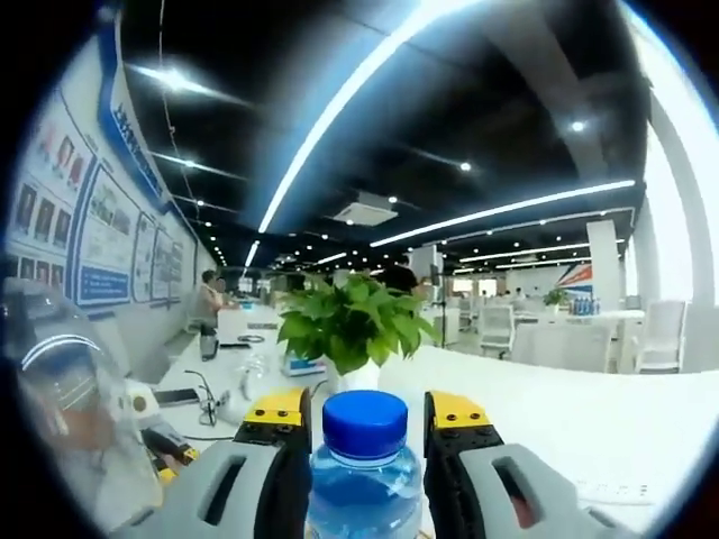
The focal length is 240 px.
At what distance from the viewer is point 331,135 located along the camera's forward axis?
2408 mm

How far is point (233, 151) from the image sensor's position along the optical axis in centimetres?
247.1

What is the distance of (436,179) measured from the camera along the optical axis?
3.080 meters

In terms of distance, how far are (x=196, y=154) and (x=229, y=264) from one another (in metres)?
3.034

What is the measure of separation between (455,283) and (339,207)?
2.913 meters

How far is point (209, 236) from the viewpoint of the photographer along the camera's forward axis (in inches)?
191.11

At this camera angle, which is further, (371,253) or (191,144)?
(371,253)

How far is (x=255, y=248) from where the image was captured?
4963 millimetres

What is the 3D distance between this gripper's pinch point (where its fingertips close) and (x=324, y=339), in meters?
0.393

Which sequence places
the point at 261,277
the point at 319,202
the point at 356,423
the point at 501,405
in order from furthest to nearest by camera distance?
the point at 261,277, the point at 319,202, the point at 501,405, the point at 356,423

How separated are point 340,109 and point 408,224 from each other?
9.579 feet

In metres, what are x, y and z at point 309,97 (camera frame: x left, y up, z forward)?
(0.582, 1.753, 1.800)

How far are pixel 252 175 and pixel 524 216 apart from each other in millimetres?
4644

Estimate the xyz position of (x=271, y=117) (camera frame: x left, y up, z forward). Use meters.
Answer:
(1.062, 1.725, 2.013)

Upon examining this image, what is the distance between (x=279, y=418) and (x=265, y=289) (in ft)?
16.584

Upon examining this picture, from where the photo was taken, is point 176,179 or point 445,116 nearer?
point 445,116

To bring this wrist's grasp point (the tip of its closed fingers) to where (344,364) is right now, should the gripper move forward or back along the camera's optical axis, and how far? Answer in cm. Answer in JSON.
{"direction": "forward", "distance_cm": 35.5}

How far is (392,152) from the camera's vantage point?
8.738 ft

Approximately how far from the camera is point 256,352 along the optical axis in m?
0.935

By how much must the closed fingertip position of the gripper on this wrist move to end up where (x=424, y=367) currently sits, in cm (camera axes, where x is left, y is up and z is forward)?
(-19.8, -29.5, 71.0)

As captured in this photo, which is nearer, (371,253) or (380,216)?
(380,216)

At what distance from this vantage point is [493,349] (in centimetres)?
230.6

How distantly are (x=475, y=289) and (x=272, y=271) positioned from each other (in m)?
4.396

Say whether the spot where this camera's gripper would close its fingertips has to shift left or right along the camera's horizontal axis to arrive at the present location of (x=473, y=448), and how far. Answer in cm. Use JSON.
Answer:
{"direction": "right", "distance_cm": 2.2}

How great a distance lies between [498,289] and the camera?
4552 mm

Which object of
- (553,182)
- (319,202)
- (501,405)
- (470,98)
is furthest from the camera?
(319,202)

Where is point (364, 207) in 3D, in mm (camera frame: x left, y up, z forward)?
(69, 1127, 3818)
